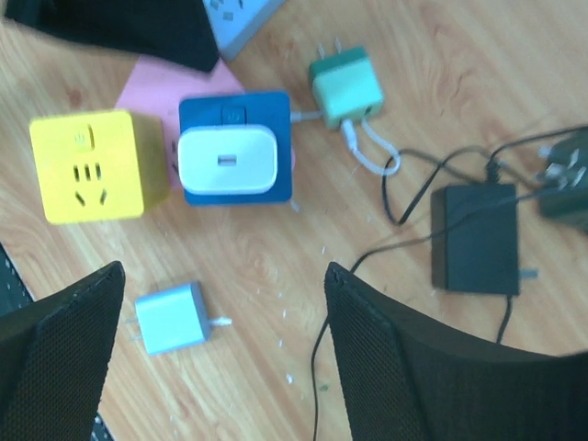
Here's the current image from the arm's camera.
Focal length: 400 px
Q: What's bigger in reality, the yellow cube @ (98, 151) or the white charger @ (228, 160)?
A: The yellow cube
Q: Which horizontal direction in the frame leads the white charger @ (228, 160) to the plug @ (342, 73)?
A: Right
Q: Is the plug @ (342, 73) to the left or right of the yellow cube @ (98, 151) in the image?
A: Right
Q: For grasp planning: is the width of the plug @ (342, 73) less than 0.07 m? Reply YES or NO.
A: YES
